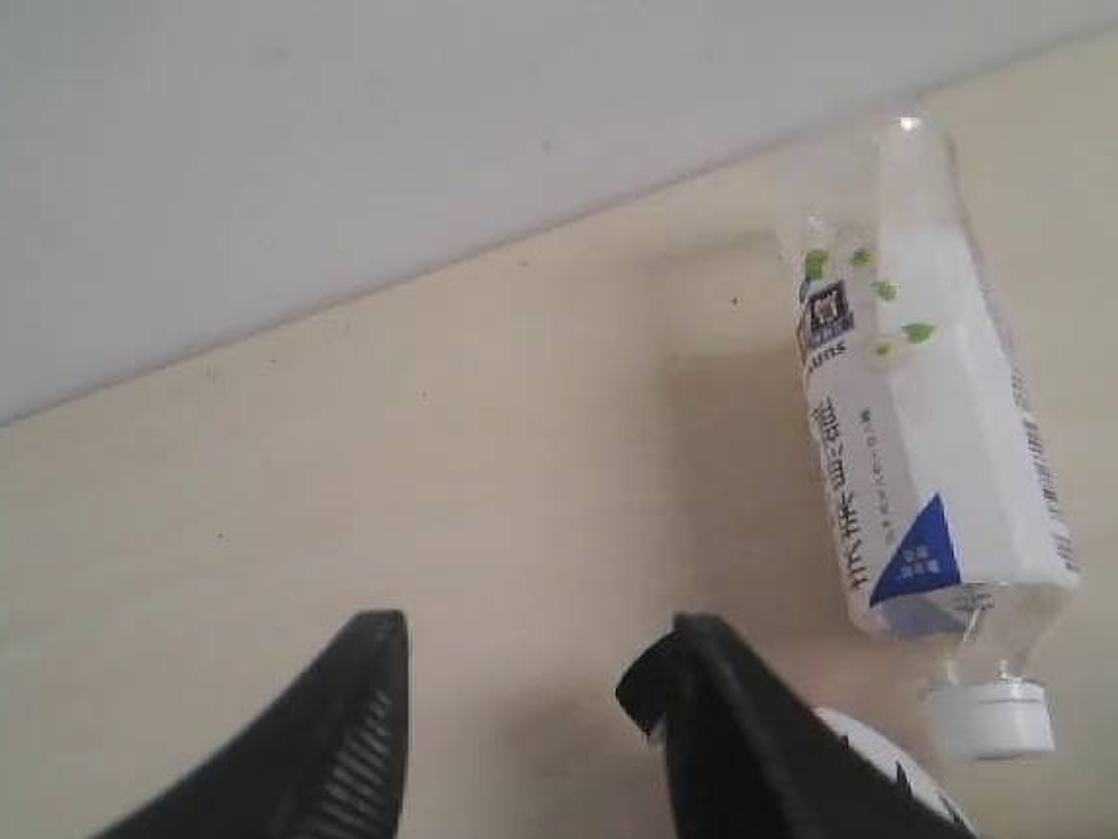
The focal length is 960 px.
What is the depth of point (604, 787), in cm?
30.6
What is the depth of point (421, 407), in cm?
38.6
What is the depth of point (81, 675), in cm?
35.9
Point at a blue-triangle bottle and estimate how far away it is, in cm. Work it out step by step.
Position in the image: (933, 448)
Edge pixels: (860, 155), (1003, 758)
Size in pixels = √((1003 - 860)² + (758 - 155)²) = 620 px
True size ≈ 19.0 cm
Depth = focal length · true size / size in pixels = 960 · 19.0 / 620 = 29.4 cm
